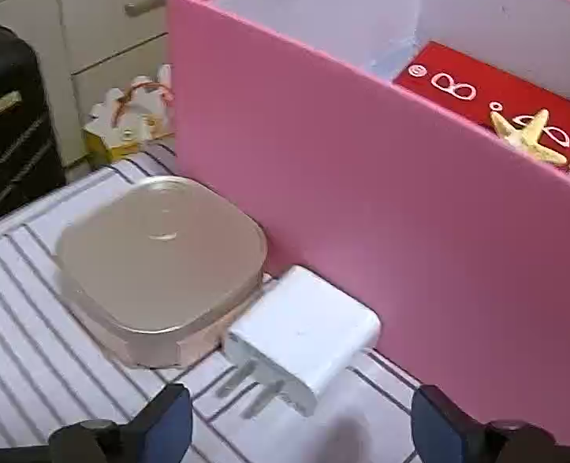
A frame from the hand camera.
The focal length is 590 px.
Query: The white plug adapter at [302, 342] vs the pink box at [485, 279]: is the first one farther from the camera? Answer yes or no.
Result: yes
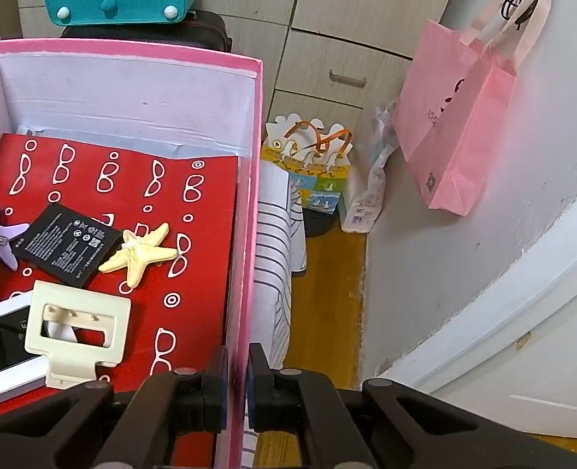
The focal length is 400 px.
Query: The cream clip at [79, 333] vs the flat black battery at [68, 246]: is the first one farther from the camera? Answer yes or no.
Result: no
